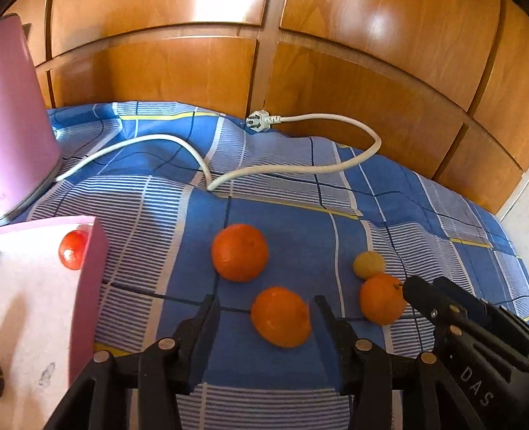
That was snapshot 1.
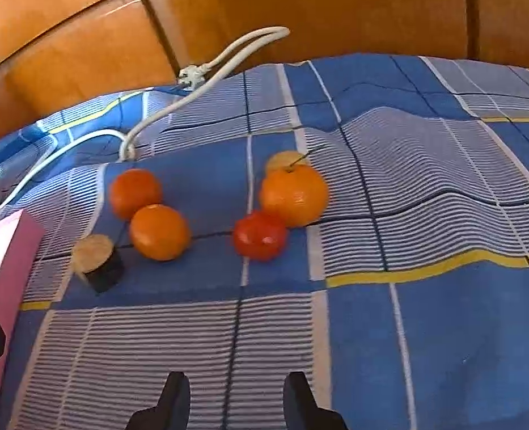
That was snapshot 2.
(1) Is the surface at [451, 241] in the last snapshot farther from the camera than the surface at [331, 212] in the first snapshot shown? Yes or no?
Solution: No.
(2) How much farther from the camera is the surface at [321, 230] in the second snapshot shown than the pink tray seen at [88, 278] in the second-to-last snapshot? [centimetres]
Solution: 9.9cm.
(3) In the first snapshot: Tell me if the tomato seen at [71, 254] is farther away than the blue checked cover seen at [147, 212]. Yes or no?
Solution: No.
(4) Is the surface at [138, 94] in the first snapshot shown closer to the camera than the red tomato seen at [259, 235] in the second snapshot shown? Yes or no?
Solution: No.
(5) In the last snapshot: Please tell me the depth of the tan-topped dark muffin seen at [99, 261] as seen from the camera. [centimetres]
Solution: About 19.4cm.
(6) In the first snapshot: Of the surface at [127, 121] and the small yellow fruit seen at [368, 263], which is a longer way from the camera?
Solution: The surface at [127, 121].
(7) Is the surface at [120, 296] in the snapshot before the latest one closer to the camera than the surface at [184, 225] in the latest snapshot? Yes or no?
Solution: Yes.
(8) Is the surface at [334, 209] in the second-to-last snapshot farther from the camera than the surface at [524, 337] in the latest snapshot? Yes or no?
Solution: Yes.
